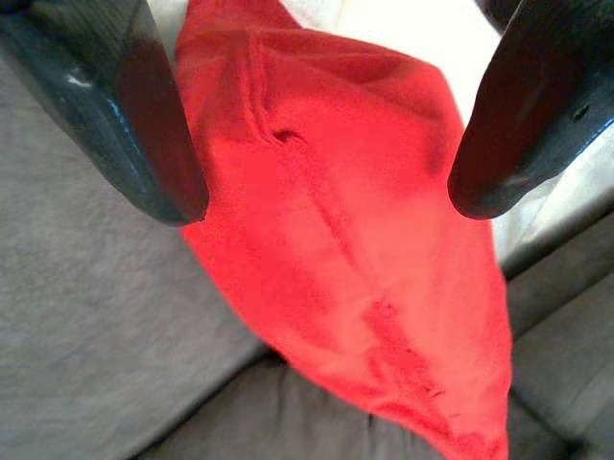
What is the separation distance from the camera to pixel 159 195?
7.6 centimetres

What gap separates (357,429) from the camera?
236 millimetres

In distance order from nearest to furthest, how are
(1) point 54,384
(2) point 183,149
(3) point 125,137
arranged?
(3) point 125,137 < (2) point 183,149 < (1) point 54,384

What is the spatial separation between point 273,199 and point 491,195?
0.186 feet

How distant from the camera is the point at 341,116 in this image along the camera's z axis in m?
0.101

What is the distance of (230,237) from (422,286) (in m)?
0.072

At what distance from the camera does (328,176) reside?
0.104 metres

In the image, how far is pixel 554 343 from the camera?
0.852 meters

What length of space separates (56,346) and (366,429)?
0.182 metres

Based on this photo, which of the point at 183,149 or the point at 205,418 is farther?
the point at 205,418

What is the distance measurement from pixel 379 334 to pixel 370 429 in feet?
0.376

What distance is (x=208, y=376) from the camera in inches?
9.97

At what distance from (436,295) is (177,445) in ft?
0.657

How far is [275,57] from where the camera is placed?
0.098m

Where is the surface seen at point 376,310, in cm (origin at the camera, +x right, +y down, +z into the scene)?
(2.5, 3.1, 14.4)

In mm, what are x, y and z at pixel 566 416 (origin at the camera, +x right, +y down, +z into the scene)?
(560, 408, 818)

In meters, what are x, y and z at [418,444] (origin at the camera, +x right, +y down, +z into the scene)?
(0.073, 0.144, 0.252)

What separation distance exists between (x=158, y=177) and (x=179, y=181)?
1.0 centimetres

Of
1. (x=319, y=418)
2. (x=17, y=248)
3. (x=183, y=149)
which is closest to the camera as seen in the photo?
(x=183, y=149)

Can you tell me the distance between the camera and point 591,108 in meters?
0.058

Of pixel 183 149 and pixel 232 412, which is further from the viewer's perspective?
pixel 232 412

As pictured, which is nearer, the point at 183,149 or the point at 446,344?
the point at 183,149

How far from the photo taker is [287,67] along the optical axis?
98mm
